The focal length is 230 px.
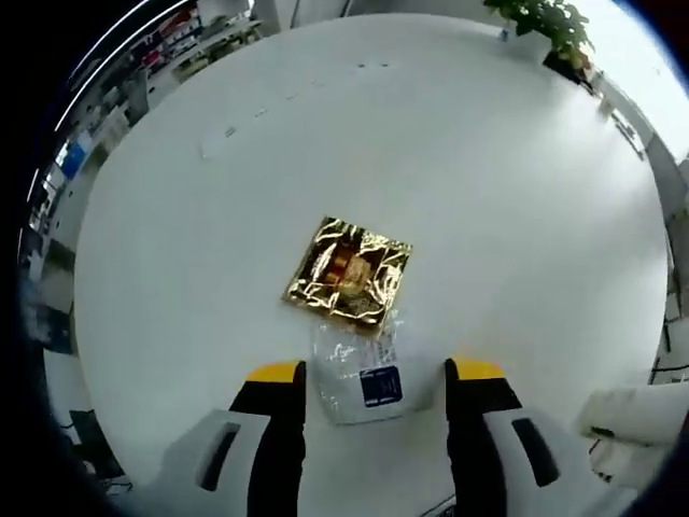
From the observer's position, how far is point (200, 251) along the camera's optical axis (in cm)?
14.8

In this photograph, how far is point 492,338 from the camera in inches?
4.85

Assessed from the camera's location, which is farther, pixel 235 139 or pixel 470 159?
pixel 235 139

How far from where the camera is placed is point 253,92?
22.7cm

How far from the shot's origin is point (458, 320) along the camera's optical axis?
0.420ft

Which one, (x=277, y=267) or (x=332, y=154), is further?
(x=332, y=154)

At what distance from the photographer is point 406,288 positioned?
135 millimetres

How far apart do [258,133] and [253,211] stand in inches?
4.09

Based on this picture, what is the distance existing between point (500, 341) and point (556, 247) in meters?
0.099

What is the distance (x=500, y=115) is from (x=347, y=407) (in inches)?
12.79

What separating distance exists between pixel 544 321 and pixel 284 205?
8.23 inches

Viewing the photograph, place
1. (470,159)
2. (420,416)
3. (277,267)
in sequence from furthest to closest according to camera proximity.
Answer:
(470,159)
(277,267)
(420,416)

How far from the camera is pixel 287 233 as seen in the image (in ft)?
0.489

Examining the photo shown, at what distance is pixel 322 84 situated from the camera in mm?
217

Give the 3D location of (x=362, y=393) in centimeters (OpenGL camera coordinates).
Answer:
(-0.2, -7.4, -11.6)

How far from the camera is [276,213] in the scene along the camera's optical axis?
6.08 inches

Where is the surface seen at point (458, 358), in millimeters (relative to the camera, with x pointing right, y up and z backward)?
(55, -56, -121)
